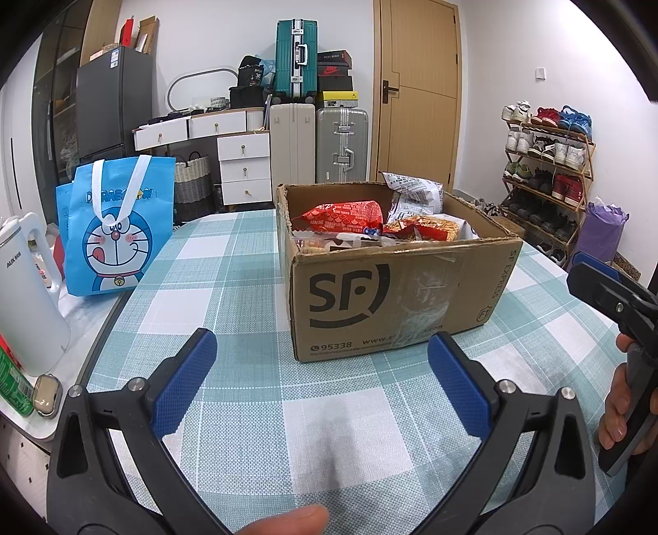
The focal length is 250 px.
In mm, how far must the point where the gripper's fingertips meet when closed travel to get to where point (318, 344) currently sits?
56

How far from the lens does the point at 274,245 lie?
0.37 meters

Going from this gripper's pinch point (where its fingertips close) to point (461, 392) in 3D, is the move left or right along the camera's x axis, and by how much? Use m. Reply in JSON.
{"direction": "right", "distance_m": 0.051}

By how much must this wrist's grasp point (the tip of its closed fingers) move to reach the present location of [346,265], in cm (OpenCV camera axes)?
(1.5, -3.0, 1.4)

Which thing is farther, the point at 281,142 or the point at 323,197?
the point at 281,142

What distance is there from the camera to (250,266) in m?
0.32

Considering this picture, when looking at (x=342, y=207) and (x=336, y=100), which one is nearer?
(x=342, y=207)

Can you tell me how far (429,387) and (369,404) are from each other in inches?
2.01

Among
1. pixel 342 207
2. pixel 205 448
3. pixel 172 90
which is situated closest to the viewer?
pixel 205 448

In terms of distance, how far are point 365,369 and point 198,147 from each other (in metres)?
2.15

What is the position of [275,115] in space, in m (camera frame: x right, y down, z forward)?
(-0.289, -0.895, 1.392)

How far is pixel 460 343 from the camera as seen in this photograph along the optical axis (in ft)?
0.66

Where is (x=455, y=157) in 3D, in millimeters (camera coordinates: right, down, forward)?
(1379, -1033, 2203)

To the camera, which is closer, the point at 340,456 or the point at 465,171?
the point at 340,456

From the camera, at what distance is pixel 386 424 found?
14.3 cm

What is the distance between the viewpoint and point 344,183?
27.5cm

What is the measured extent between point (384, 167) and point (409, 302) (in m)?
2.23

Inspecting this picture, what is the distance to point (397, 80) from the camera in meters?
1.76

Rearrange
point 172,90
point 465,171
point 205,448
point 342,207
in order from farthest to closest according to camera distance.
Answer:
point 465,171 → point 172,90 → point 342,207 → point 205,448

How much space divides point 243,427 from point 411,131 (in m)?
2.44

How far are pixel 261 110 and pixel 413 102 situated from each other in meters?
1.38

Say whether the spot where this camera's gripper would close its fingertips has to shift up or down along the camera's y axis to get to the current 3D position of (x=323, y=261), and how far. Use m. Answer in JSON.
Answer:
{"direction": "up", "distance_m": 0.032}

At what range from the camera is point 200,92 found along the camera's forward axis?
1.49 m

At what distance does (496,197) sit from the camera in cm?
179.6

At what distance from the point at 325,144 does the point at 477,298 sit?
1.55 m

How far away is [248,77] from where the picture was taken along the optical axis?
1268 mm

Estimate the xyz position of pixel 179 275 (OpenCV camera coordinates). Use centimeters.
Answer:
(-18.5, 2.4, 29.3)
